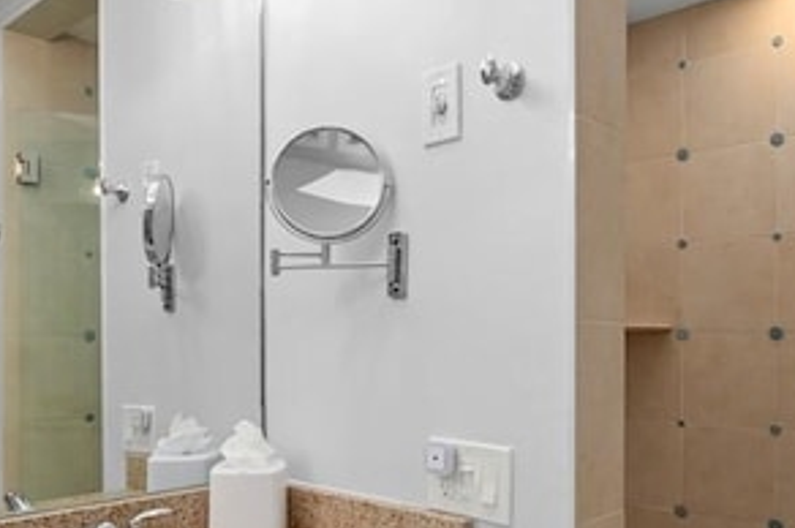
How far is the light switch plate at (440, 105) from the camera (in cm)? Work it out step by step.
Opposite edges: (442, 65), (442, 145)
Physical size ≈ 14.3 cm
Size in pixels = 145 − 65 = 80 px
Focal length ≈ 730 px
Depth = focal length × physical size ÷ size in pixels = 730 × 14.3 ÷ 80 = 130.5 cm
